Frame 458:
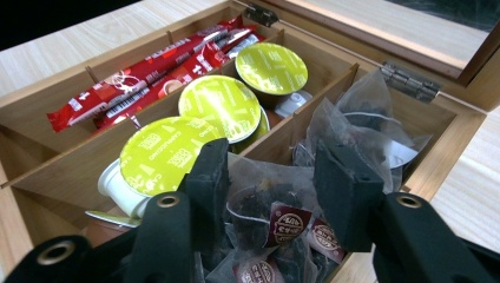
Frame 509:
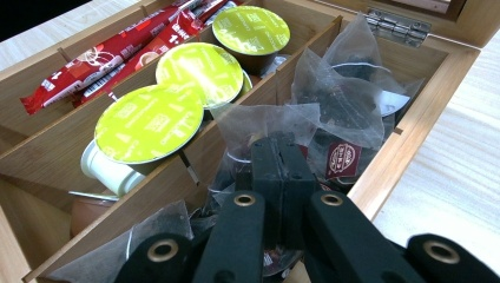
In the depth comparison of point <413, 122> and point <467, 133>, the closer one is point <413, 122>.
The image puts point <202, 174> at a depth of 0.14 m.
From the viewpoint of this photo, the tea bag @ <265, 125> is 0.12 m away.
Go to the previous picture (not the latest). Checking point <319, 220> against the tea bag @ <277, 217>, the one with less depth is the tea bag @ <277, 217>.
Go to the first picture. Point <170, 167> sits 0.12 m from the camera.
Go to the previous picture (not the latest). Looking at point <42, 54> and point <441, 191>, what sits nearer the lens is point <441, 191>.
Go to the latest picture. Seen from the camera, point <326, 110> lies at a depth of 0.13 m.
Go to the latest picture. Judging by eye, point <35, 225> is 0.12 m from the camera.
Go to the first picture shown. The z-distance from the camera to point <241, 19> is 0.23 m.
